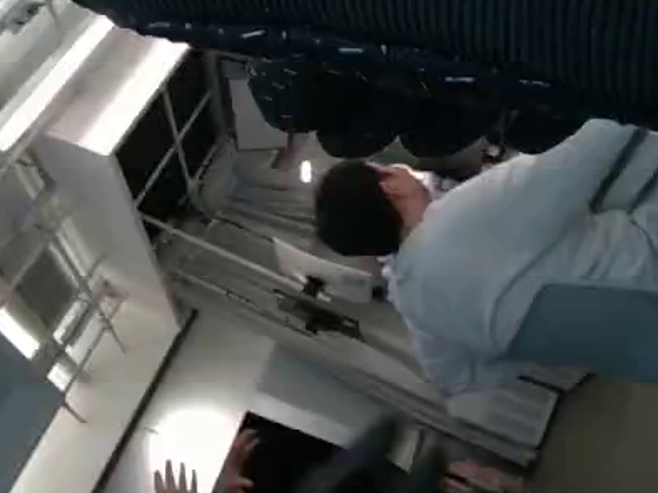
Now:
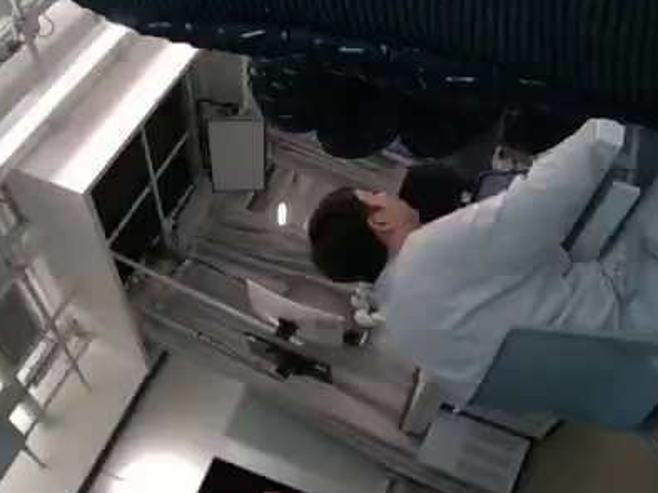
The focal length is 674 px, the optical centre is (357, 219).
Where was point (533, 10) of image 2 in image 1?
on the gripper
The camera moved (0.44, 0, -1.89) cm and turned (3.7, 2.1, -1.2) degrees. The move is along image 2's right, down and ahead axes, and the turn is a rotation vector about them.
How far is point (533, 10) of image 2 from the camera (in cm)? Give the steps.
Same point in image 1: it moves with the camera, so can't triangulate
Estimated depth ≈ 6.8 cm
